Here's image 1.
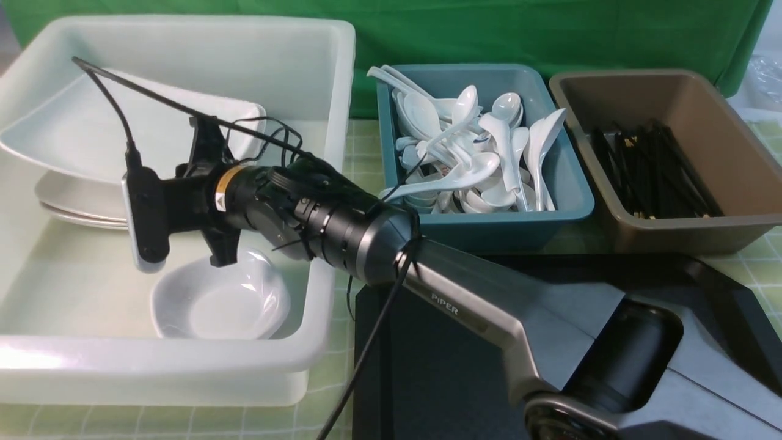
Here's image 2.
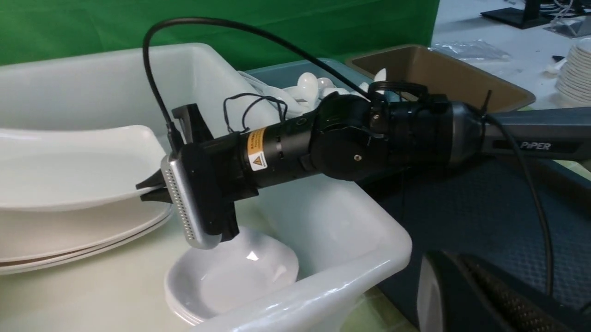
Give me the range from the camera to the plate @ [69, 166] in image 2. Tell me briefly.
0.587 m.
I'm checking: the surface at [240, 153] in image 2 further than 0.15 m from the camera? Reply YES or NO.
YES
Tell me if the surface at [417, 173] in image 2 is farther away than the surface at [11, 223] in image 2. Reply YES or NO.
YES
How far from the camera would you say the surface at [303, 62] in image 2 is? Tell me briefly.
Somewhere near 0.795 m.
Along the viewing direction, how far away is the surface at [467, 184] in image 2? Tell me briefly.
The depth is 0.665 m.
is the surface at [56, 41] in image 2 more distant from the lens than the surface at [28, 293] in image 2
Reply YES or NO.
YES
